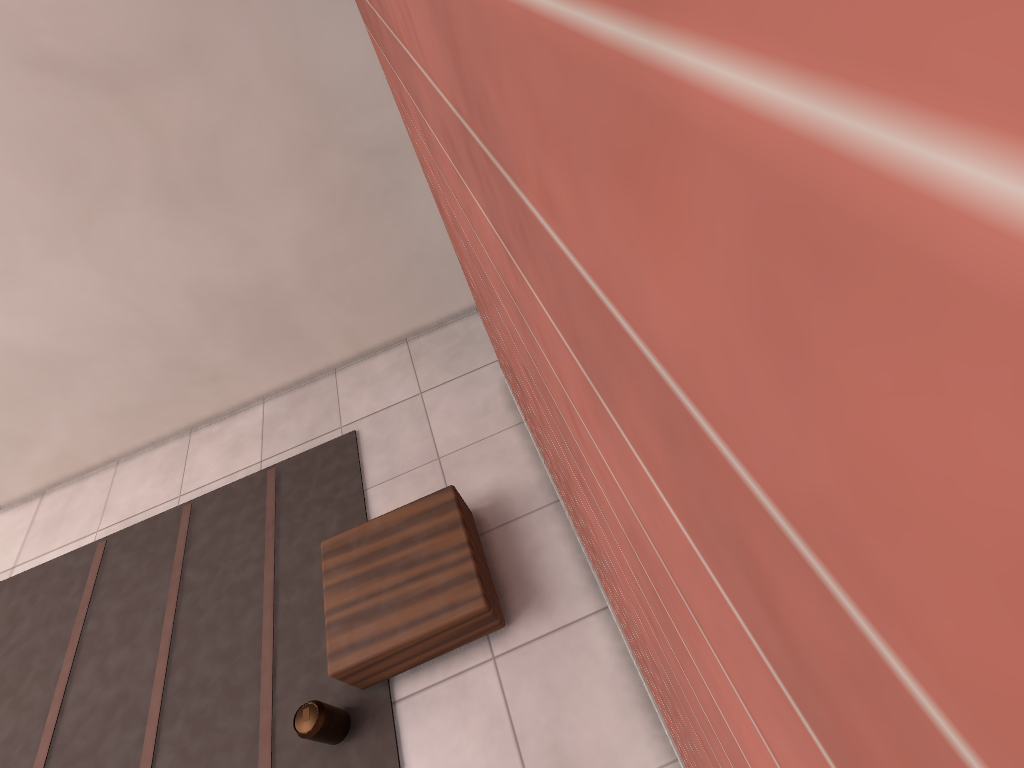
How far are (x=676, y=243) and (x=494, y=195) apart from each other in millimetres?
216

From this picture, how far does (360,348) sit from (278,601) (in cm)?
93.3

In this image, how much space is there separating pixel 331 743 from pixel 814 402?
1349mm

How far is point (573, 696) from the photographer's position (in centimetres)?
106.4

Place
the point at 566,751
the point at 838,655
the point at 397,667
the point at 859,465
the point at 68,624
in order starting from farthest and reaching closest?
the point at 68,624 > the point at 397,667 > the point at 566,751 > the point at 838,655 > the point at 859,465

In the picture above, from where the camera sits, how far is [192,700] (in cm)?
125.2

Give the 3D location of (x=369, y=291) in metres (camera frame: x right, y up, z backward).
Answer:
(-0.509, 0.330, -1.800)

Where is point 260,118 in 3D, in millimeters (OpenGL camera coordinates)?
(-676, 714, -1355)

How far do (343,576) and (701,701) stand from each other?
1042 millimetres

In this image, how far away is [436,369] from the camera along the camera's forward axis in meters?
1.826

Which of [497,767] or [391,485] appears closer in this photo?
[497,767]

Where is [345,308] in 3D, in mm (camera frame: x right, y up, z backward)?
(-600, 272, -1816)

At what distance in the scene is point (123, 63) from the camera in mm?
1198

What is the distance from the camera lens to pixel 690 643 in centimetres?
28.2

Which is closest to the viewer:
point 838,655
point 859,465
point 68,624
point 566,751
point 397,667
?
point 859,465

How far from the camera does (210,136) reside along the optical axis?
1.347m

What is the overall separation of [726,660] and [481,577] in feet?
3.230

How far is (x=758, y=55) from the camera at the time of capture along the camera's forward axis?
59 mm

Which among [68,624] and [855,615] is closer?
[855,615]

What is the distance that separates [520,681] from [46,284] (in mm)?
1698

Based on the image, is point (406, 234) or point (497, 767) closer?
point (497, 767)

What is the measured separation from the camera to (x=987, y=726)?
0.069 m

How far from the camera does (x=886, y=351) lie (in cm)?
5.9
